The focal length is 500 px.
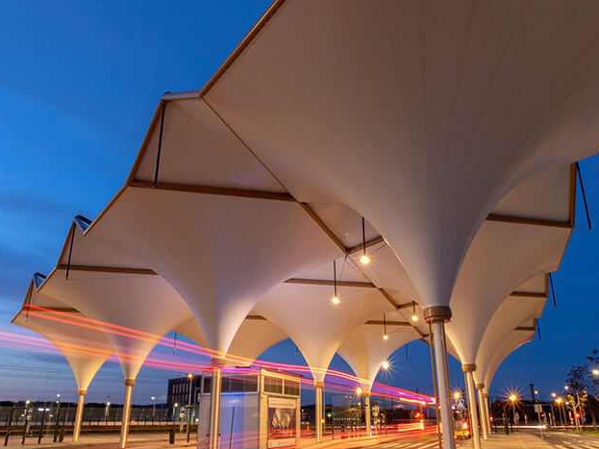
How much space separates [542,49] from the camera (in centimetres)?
869

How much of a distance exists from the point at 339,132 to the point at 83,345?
35.3m

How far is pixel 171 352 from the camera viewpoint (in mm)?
57502

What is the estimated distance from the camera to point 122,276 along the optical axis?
25660 millimetres

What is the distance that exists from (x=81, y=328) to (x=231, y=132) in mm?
30394

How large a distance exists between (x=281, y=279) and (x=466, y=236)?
1108 cm

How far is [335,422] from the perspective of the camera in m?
69.8

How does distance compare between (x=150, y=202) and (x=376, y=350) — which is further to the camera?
(x=376, y=350)

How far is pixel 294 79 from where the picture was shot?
1002cm

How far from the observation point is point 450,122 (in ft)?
33.4

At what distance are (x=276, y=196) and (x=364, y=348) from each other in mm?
29295

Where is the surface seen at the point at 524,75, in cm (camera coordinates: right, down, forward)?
(433, -287, 923)

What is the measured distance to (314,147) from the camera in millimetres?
12104

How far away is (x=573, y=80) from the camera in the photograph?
9.63 metres

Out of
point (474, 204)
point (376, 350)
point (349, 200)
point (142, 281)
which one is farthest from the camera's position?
point (376, 350)

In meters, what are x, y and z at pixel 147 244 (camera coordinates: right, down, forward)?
(-5.93, 0.76, 19.85)

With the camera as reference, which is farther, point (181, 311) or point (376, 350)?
point (376, 350)

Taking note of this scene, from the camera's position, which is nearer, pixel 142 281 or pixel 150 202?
pixel 150 202

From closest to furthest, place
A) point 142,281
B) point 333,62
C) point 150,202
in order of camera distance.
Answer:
point 333,62
point 150,202
point 142,281

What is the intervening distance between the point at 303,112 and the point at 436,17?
3.68m

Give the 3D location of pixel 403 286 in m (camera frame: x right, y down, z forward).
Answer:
(4.70, 2.79, 22.48)

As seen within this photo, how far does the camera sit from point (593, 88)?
10.2 meters

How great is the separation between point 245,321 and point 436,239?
1165 inches
